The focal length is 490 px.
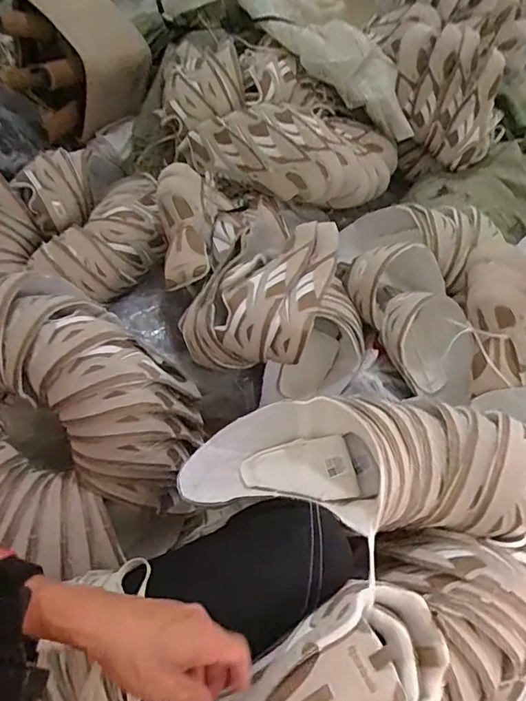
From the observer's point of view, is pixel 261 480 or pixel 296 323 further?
pixel 296 323

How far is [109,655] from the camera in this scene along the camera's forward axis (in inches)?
12.82

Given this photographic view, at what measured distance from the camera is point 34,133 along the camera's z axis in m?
1.332

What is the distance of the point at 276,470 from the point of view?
599mm

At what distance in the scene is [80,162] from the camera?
1054 millimetres

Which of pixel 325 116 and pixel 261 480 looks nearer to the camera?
pixel 261 480

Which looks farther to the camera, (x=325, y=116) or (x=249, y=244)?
(x=325, y=116)

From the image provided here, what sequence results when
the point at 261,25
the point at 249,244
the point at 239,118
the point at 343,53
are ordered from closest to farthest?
1. the point at 249,244
2. the point at 239,118
3. the point at 343,53
4. the point at 261,25

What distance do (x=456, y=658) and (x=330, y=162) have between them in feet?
3.005

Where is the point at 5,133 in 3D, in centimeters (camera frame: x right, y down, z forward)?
(-70.8, -59.8, 134.5)

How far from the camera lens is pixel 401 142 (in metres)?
1.260

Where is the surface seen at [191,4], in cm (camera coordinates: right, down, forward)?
(-19.3, -92.6, 130.8)

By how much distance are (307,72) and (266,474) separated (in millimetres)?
990

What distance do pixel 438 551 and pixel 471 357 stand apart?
420 mm

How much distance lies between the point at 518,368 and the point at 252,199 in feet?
1.982

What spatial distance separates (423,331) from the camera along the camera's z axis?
0.942 meters

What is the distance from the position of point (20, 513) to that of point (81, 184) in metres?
0.731

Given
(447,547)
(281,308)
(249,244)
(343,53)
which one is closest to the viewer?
(447,547)

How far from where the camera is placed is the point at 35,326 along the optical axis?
2.191 ft

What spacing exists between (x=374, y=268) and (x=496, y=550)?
537 millimetres

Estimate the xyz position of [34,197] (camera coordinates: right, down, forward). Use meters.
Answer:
(-0.458, -0.307, 0.981)

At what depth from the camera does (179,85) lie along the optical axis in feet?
3.668

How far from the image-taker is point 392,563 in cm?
58.4
